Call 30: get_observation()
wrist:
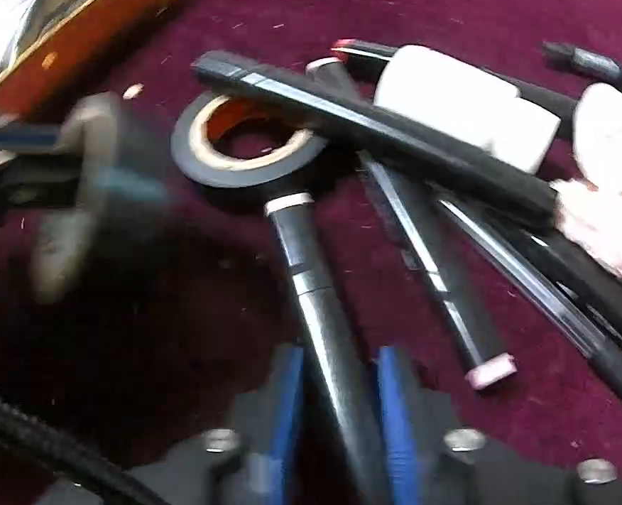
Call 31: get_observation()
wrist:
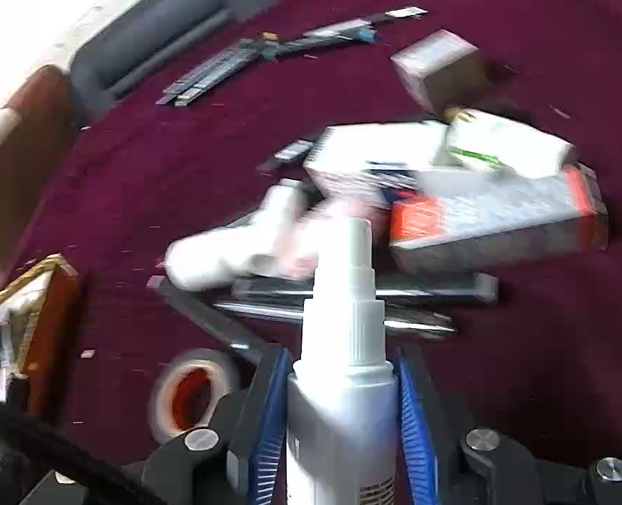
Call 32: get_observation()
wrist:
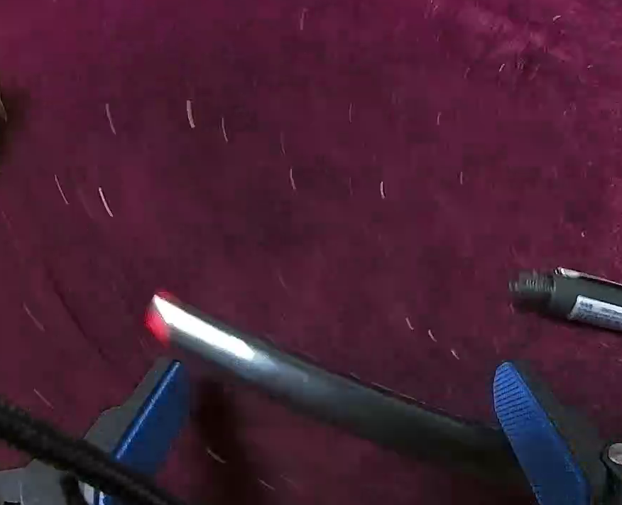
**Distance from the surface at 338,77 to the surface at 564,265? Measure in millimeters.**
104 mm

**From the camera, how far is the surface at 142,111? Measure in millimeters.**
157 mm

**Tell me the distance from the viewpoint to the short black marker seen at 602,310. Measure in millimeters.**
110 mm

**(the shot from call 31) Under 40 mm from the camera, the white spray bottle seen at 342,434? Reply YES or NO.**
NO

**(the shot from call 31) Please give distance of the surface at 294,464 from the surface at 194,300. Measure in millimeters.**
187 mm

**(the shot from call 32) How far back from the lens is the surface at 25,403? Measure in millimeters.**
123 mm

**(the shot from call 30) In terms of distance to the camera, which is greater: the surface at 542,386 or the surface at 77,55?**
the surface at 77,55

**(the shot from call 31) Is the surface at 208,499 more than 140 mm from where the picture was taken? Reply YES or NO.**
NO

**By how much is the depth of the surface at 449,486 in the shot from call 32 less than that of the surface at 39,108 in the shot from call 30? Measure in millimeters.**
95 mm

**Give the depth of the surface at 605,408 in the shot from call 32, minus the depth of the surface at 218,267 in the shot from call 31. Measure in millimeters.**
-159 mm

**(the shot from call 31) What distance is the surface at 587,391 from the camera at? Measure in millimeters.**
142 mm

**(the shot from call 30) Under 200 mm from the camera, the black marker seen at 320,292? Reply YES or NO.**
YES

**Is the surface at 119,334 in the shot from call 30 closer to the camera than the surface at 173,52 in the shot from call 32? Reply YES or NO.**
YES

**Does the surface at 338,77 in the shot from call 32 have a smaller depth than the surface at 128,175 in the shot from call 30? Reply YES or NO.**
NO

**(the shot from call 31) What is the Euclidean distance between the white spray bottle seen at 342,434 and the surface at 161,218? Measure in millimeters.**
344 mm

